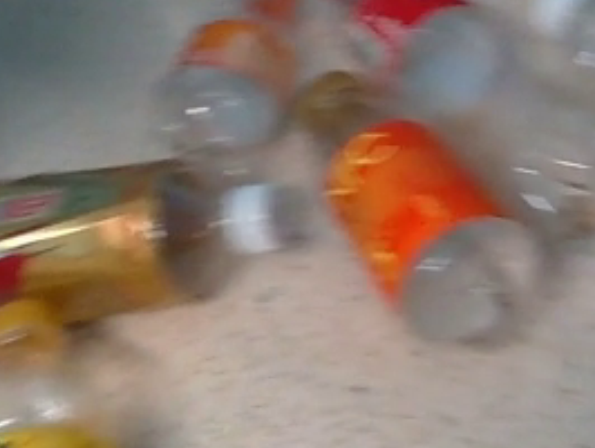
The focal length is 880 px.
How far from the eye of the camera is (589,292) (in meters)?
0.342

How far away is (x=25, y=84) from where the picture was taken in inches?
23.52

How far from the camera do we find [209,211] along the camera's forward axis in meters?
0.389

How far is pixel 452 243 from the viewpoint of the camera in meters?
0.308

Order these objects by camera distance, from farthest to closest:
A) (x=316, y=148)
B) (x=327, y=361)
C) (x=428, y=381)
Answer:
(x=316, y=148) > (x=327, y=361) > (x=428, y=381)

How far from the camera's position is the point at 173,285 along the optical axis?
391 millimetres

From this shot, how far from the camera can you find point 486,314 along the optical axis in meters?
0.337

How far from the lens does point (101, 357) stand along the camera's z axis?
42.1 centimetres

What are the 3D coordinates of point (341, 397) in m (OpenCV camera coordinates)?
(0.019, 0.069, 0.359)

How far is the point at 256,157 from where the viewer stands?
1.422 ft

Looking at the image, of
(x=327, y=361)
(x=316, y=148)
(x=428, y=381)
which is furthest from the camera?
(x=316, y=148)

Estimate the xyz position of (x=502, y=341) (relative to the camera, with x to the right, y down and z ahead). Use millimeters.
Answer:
(81, 47, 345)

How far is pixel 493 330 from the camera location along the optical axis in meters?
0.350

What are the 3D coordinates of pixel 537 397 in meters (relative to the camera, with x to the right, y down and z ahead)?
(0.090, 0.065, 0.325)

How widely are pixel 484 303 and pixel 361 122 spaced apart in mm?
117

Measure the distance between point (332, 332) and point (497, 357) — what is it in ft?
0.243

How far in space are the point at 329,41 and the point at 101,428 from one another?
0.796 feet

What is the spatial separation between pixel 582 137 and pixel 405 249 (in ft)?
0.297

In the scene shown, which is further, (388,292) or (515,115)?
(515,115)

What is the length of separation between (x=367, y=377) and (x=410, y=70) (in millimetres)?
137

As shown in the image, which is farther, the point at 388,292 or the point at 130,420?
the point at 130,420

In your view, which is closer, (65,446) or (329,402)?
(65,446)

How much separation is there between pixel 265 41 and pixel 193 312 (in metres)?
0.145
